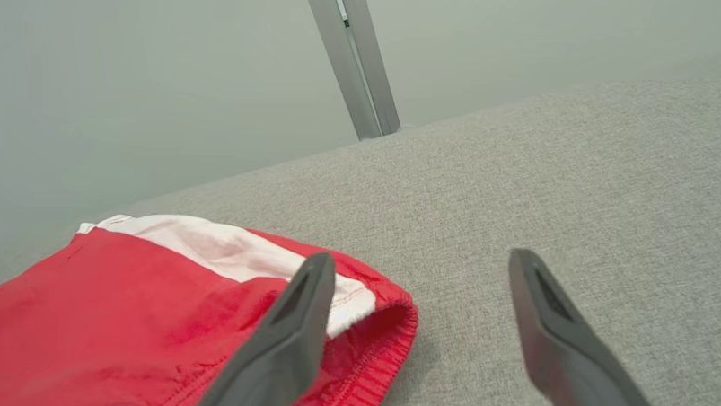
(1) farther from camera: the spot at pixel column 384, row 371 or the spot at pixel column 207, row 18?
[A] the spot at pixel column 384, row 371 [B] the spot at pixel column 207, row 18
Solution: [B]
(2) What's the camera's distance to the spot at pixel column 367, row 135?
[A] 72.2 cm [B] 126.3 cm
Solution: [A]
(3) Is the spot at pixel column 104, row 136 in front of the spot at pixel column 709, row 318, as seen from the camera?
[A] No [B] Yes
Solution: [A]
